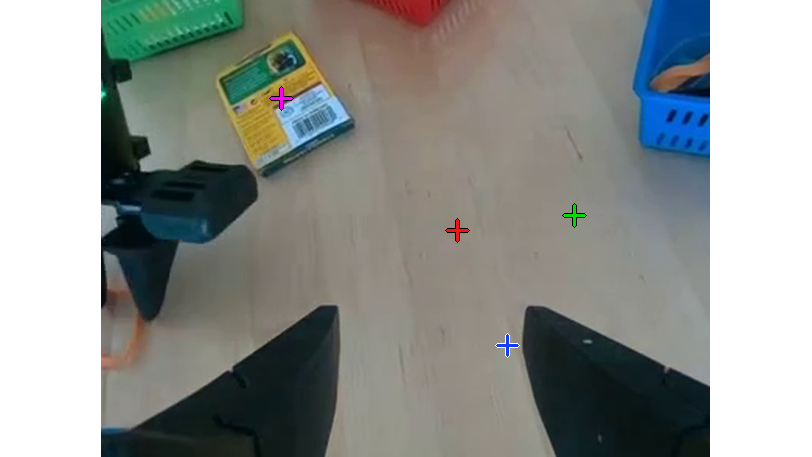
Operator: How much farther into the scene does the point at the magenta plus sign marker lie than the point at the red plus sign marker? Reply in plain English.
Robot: 62 millimeters, approximately.
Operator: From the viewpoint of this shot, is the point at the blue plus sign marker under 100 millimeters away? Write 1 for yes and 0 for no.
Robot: 0
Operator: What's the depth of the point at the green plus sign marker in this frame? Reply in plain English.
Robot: 283 millimeters, roughly.
